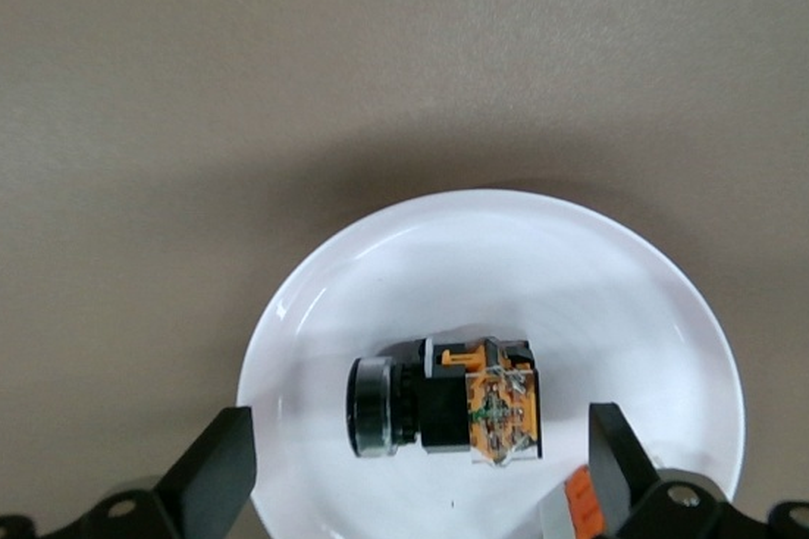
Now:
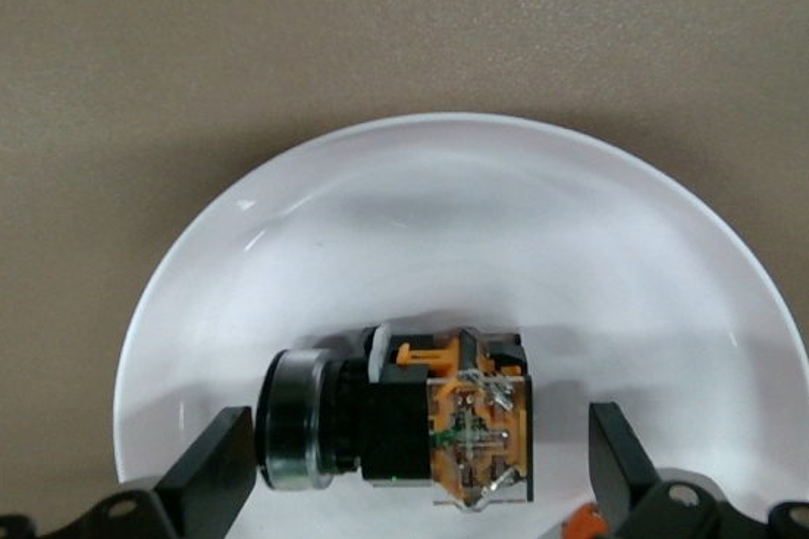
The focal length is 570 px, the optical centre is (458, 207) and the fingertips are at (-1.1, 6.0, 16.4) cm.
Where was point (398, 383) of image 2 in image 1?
[444, 378]
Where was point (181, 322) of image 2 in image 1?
[282, 338]
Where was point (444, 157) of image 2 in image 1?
[468, 216]
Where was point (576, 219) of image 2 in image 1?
[565, 256]
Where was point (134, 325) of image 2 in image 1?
[253, 341]
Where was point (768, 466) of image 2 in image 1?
[712, 433]
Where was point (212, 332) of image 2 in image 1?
[303, 345]
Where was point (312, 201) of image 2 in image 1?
[374, 250]
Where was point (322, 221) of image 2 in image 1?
[381, 263]
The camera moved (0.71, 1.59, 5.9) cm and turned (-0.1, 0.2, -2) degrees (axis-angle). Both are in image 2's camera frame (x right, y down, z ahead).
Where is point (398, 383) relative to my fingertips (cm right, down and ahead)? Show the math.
Match in image 1: (444, 378)
Lens distortion: small
Without the rotation = (444, 378) rotated by (0.1, -0.2, 2) degrees = (436, 376)
Parallax in x = 436 - 398 = 38 px
Pixels from centre = 436 - 458 = -22 px
Depth = (focal length × move right - pixels from centre × move ahead) / parallax = (570 × 0.71 - (-22) × 5.9) / 38 = (404.7 - (-129.8)) / 38 = 534.5 / 38 = 14.1 cm
Right of the camera = (x - centre x) × depth / focal length = (398 - 458) × 14.1 / 570 = -1.5 cm
Down from the camera = (y - centre y) × depth / focal length = (383 - 207) × 14.1 / 570 = 4.4 cm
From the fingertips = (right, down, depth) - fingertips = (-1.5, 4.4, 14.1) - (-1.1, 6.0, 16.4) = (-0.4, -1.6, -2.3) cm
Between the fingers? no
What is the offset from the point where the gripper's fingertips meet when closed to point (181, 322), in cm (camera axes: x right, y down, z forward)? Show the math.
Match in image 1: (282, 338)
Lens distortion: small
Without the rotation = (282, 338) rotated by (0.1, -0.2, 2) degrees = (275, 331)
Parallax in x = 275 - 181 = 94 px
Pixels from centre = 275 - 458 = -183 px
Depth = (focal length × move right - pixels from centre × move ahead) / parallax = (570 × 0.71 - (-183) × 5.9) / 94 = (404.7 - (-1079.7)) / 94 = 1484.4 / 94 = 15.8 cm
Right of the camera = (x - centre x) × depth / focal length = (181 - 458) × 15.8 / 570 = -7.7 cm
Down from the camera = (y - centre y) × depth / focal length = (322 - 207) × 15.8 / 570 = 3.2 cm
From the fingertips = (right, down, depth) - fingertips = (-7.7, 3.2, 15.8) - (-1.1, 6.0, 16.4) = (-6.6, -2.8, -0.6) cm
Between the fingers? no
